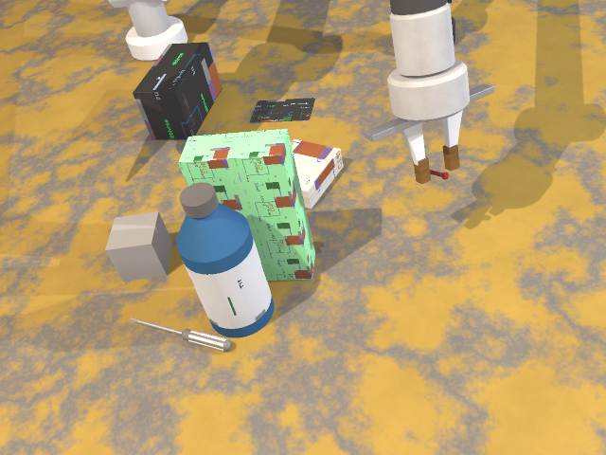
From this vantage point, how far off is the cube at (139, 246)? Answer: approximately 63.0 cm
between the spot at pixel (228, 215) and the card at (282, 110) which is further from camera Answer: the card at (282, 110)
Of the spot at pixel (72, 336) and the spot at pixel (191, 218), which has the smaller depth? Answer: the spot at pixel (191, 218)
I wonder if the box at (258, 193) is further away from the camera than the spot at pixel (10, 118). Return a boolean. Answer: false
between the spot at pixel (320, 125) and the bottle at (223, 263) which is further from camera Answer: the spot at pixel (320, 125)
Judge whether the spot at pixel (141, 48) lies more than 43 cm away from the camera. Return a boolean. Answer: true
